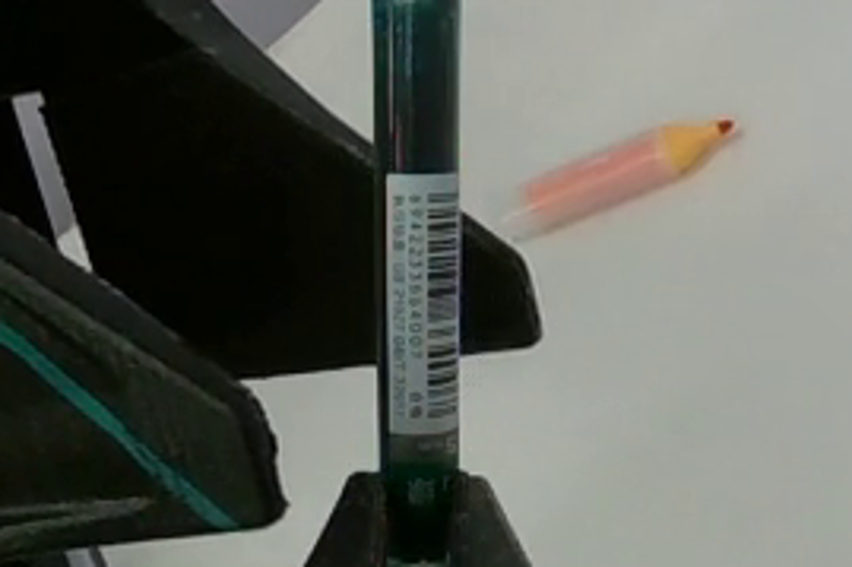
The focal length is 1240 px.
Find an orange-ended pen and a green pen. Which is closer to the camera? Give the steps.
Orange-ended pen: at (628, 169), depth ≈ 49.3 cm
Green pen: at (419, 52), depth ≈ 13.2 cm
Depths: 13.2 < 49.3
Closer: green pen
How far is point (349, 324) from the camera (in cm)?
17.6
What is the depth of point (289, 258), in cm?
17.8
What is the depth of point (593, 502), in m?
0.429
